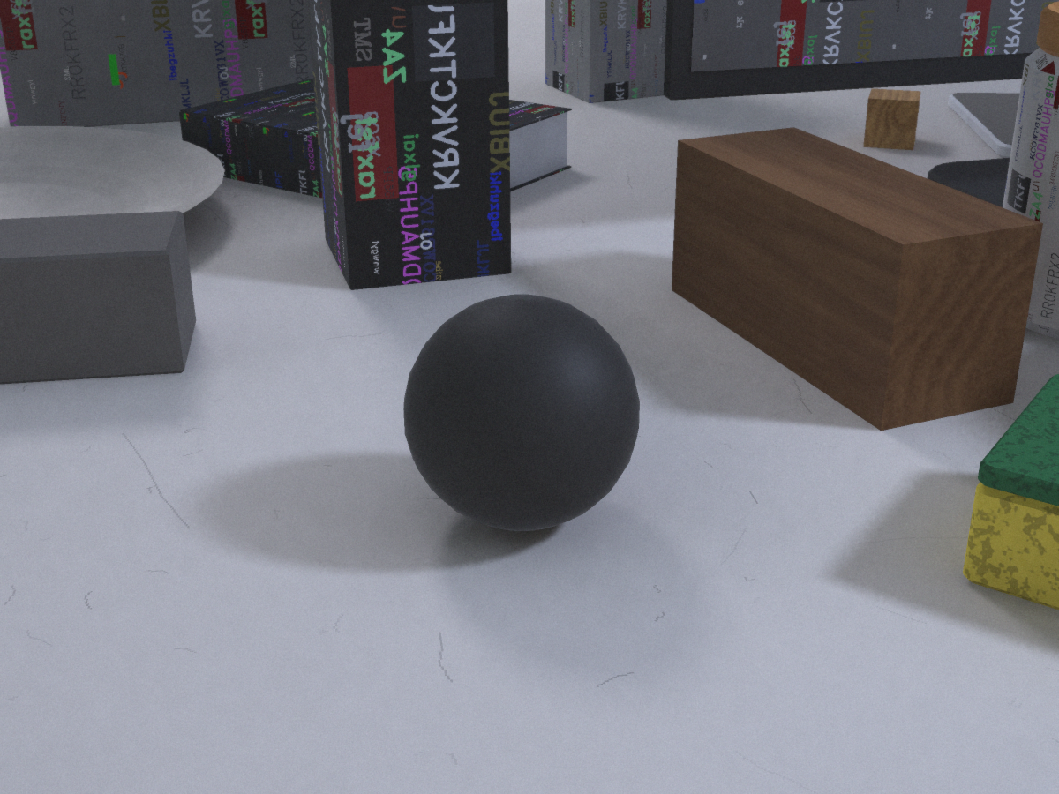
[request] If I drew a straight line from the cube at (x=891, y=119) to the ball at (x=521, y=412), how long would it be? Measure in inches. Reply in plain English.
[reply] Best guess: 20.0 inches.
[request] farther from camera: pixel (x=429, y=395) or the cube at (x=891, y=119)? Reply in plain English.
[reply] The more distant is the cube at (x=891, y=119).
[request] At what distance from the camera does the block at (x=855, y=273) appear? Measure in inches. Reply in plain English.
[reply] Looks like 16.9 inches.
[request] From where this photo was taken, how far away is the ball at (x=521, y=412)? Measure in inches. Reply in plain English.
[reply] Its depth is about 13.2 inches.
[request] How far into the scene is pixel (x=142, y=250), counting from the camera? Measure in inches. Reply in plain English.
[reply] Close to 18.0 inches.
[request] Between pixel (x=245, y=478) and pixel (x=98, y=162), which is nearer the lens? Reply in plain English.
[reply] Should be pixel (x=245, y=478).
